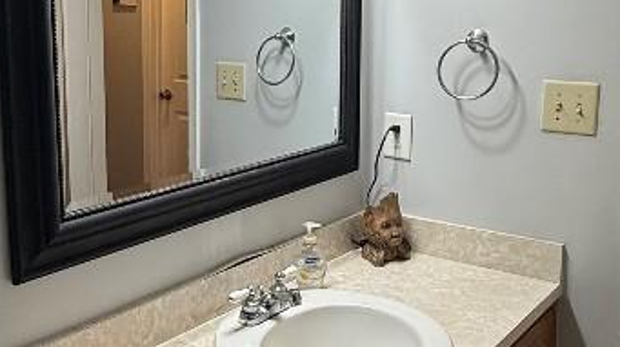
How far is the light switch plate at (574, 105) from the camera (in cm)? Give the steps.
Edge pixels: (541, 109), (599, 109)
Actual span ≈ 13.5 cm
Span in the image = 599 - 541 = 58 px
Focal length ≈ 690 px
Depth = focal length * actual span / span in the image = 690 * 13.5 / 58 = 160.6 cm
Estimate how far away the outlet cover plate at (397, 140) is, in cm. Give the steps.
Edge pixels: (398, 112), (396, 161)
Actual span ≈ 13.5 cm
Span in the image = sqrt((398 - 396)^2 + (161 - 112)^2) = 49 px
Depth = focal length * actual span / span in the image = 690 * 13.5 / 49 = 190.1 cm
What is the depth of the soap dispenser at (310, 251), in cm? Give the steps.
Edge pixels: (307, 222), (314, 288)
Actual span ≈ 15.6 cm
Span in the image = sqrt((314 - 307)^2 + (288 - 222)^2) = 66 px
Depth = focal length * actual span / span in the image = 690 * 15.6 / 66 = 163.1 cm
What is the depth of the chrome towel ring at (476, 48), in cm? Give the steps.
Edge pixels: (471, 29), (471, 102)
Actual span ≈ 18.1 cm
Span in the image = 102 - 29 = 73 px
Depth = focal length * actual span / span in the image = 690 * 18.1 / 73 = 171.1 cm
